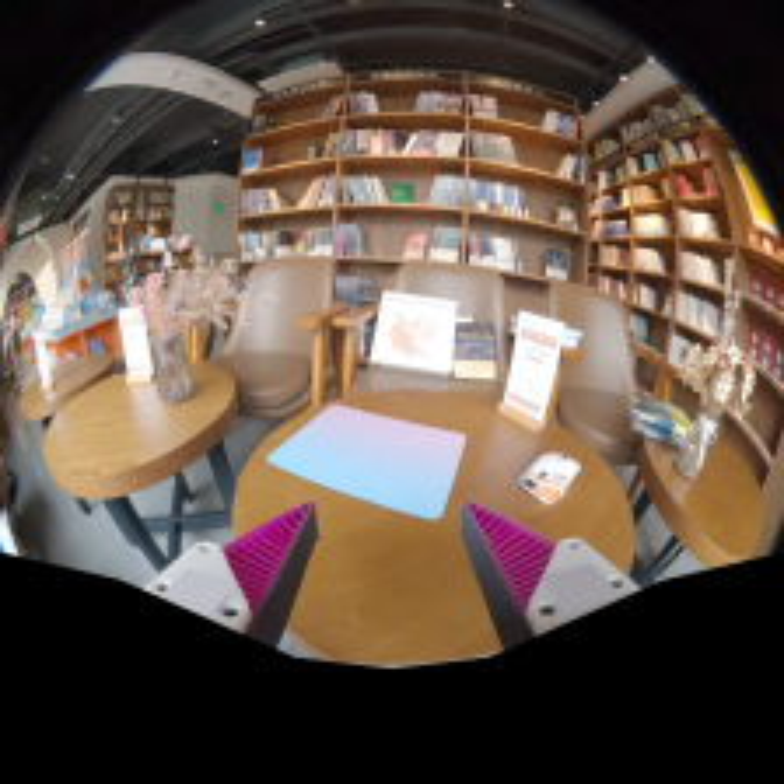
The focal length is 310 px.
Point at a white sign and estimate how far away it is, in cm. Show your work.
Pixel: (418, 334)
Edge pixels: (375, 325), (454, 339)
Apparent span = √((454 − 375)² + (339 − 325)²) = 80 px
Physical span ≈ 29.4 cm
Distance from the camera = focal length × physical span / apparent span = 310 × 29.4 / 80 = 113.9 cm
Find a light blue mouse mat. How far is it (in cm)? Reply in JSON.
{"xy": [369, 456], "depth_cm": 45.1}
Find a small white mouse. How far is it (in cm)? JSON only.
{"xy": [551, 474], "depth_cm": 37.4}
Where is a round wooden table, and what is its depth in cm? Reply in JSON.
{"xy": [421, 554], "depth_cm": 29.5}
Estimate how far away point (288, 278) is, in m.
1.21
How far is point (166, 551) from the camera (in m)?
0.64
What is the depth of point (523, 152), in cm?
160.2
